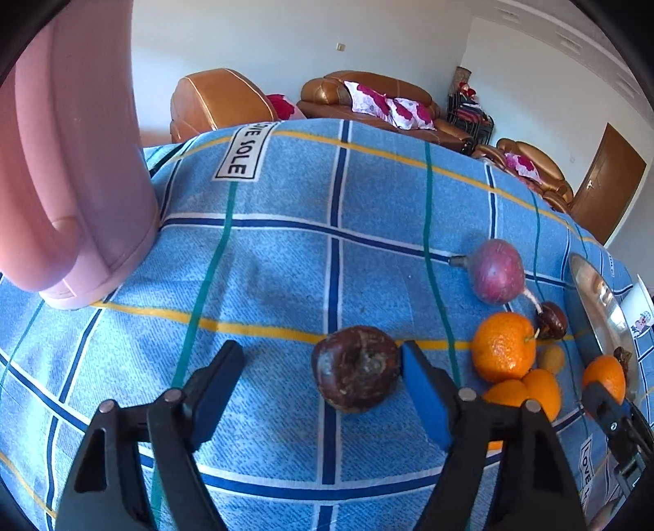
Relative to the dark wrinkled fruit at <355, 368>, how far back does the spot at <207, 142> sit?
About 9cm.
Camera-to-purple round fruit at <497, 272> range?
Roughly 14cm from the viewpoint.
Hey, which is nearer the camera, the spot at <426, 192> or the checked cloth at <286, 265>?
The checked cloth at <286, 265>.
